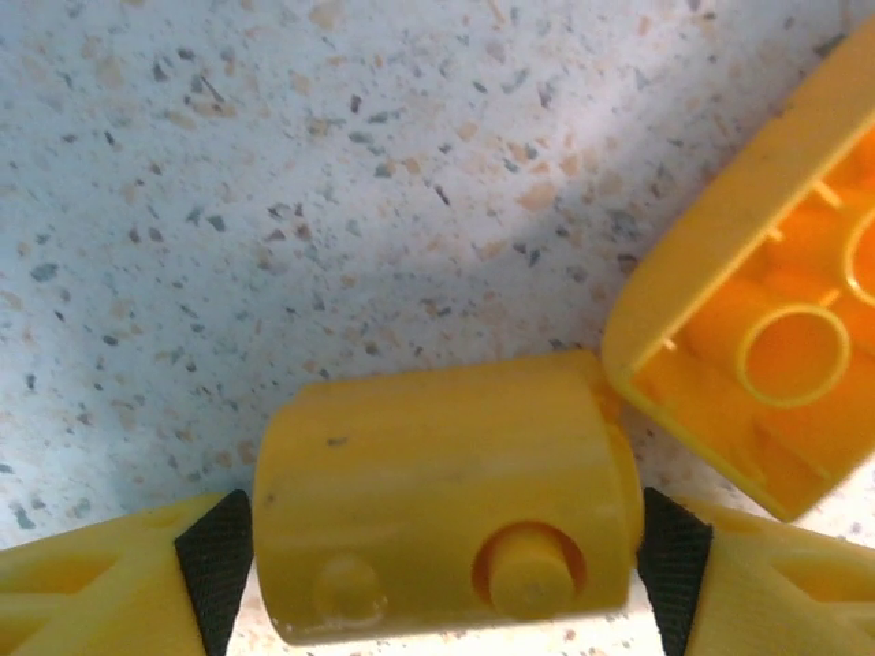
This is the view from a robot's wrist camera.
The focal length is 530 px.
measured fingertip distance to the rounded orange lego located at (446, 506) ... 0.03 m
